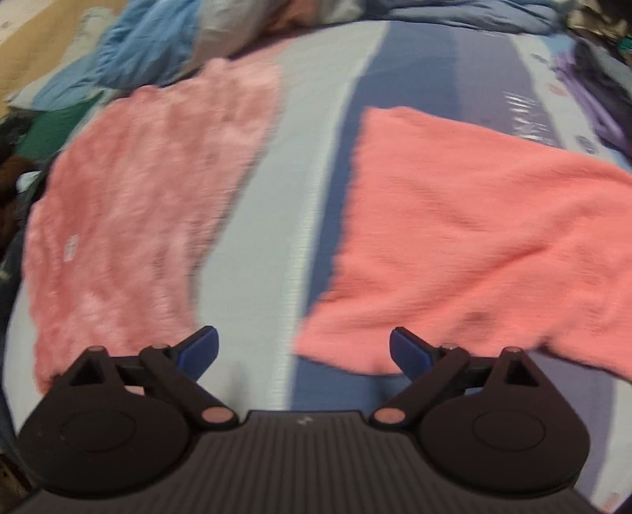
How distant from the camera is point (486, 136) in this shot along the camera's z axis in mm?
285

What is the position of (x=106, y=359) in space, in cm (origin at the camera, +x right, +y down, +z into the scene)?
(-6.7, 3.3, 7.7)

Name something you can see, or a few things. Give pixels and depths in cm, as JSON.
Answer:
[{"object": "striped bedsheet", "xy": [268, 205], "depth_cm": 30.2}, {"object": "pale pink towel", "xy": [130, 205], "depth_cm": 28.5}, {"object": "coral towel", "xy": [474, 237], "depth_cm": 23.9}]

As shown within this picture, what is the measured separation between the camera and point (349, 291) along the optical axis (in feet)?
0.806

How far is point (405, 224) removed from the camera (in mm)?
258

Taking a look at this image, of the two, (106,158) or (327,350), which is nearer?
(327,350)

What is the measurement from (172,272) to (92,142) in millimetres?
311

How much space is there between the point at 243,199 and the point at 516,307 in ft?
0.954

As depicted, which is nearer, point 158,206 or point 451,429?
point 451,429

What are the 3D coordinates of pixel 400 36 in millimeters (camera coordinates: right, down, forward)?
(184, -443, 440)

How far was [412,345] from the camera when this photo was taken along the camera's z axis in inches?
4.64

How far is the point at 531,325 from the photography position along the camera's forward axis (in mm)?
192

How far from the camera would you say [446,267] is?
234mm

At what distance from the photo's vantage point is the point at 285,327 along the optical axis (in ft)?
0.816

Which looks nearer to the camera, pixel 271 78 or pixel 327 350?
pixel 327 350

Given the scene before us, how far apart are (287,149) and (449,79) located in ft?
0.912

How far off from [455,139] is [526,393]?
313mm

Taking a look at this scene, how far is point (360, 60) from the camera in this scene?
1.329 feet
